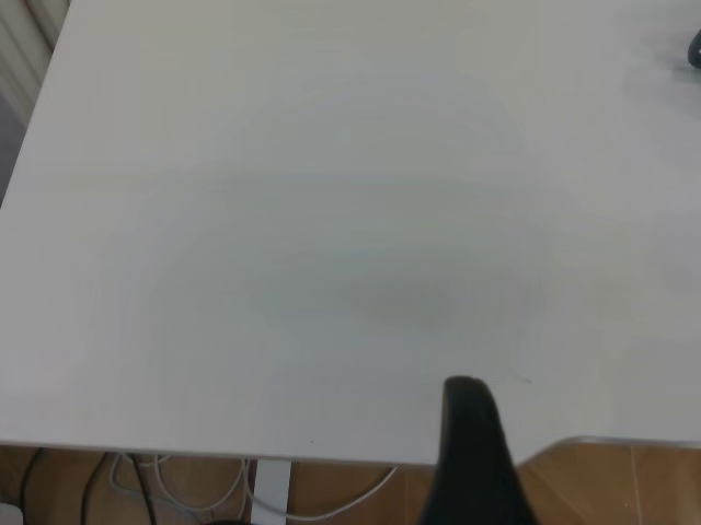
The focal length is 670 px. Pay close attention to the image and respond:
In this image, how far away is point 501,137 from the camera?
57.2cm

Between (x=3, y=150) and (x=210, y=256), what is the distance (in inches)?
21.04

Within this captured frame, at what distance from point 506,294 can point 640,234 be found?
11.9cm

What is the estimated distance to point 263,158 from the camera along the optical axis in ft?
1.870

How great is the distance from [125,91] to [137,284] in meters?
0.194

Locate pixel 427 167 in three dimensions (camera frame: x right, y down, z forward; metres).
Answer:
(0.058, -0.086, 0.561)

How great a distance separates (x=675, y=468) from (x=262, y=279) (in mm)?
1194

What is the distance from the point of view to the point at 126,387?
0.489 m

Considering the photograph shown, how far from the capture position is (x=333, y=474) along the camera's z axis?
1.391 m

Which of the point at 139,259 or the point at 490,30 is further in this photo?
the point at 490,30

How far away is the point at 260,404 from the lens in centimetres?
48.1

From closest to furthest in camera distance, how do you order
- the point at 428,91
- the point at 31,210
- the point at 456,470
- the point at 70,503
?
the point at 456,470 → the point at 31,210 → the point at 428,91 → the point at 70,503

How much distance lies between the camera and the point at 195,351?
1.636 ft

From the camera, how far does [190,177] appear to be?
0.564 meters

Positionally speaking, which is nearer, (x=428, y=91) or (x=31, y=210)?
(x=31, y=210)

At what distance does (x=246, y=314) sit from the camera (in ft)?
1.672

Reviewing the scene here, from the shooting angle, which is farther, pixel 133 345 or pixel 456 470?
pixel 133 345

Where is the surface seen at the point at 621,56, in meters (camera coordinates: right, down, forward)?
(0.235, -0.192, 0.605)

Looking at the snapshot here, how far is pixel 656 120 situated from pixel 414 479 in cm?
56.3

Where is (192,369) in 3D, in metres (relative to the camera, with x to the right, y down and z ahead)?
(-0.121, 0.073, 0.493)

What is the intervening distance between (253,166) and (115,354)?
18.8cm

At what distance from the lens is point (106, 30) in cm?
63.6

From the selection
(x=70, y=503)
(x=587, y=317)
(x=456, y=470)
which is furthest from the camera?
(x=70, y=503)
